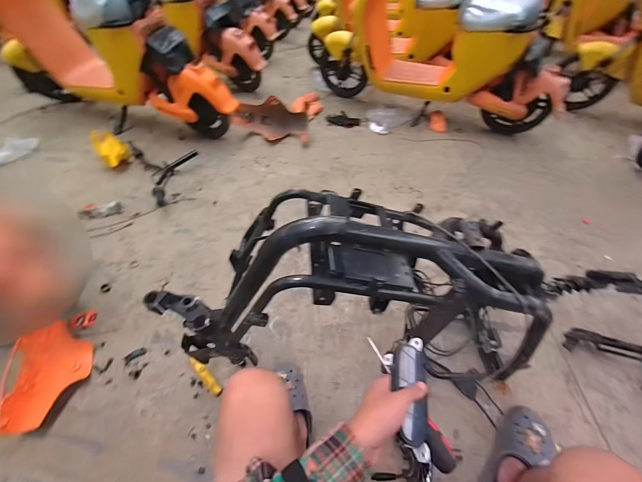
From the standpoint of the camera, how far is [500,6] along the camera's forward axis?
1.397m

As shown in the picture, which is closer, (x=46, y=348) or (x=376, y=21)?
(x=46, y=348)

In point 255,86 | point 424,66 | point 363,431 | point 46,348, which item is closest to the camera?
point 363,431

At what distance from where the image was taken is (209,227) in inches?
48.42

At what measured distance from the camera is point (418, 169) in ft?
5.228

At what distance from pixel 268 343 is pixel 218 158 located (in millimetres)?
1100

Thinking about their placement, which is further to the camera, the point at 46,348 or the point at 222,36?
the point at 222,36

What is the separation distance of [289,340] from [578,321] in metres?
0.991

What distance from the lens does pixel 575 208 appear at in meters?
1.422

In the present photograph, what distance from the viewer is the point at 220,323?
2.137 feet

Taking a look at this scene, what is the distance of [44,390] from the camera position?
2.489 ft

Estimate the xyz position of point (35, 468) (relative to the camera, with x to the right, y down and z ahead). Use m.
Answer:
(-0.650, 0.518, 0.670)

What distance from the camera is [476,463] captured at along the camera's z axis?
28.50 inches

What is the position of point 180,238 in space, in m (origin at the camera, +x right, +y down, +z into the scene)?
(-0.537, -0.011, 1.127)

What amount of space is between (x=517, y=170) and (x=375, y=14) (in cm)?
116.2

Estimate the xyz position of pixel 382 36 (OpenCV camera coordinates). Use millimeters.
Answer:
(363, -1209, 1745)

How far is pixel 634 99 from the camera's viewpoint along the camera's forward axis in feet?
6.240

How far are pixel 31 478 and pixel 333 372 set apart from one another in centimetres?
72.6

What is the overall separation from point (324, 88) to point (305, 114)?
2.242 ft

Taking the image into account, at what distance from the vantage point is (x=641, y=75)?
1.818 metres

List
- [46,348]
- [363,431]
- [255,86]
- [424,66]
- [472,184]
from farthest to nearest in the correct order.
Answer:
[255,86] → [424,66] → [472,184] → [46,348] → [363,431]

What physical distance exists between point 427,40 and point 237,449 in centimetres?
264.6
